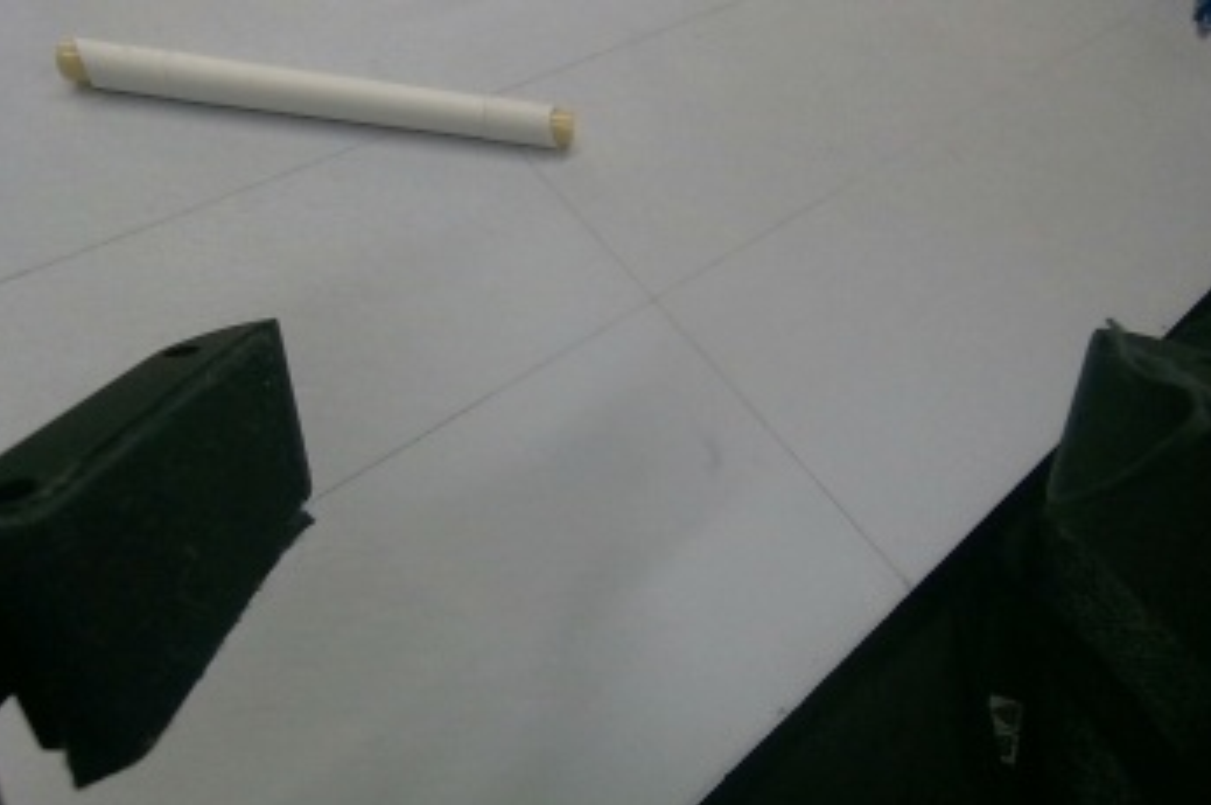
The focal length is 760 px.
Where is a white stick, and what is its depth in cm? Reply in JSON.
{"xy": [124, 68], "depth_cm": 21.5}
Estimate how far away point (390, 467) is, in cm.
18.6
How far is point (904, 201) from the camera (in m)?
0.27
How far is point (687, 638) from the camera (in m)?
0.18
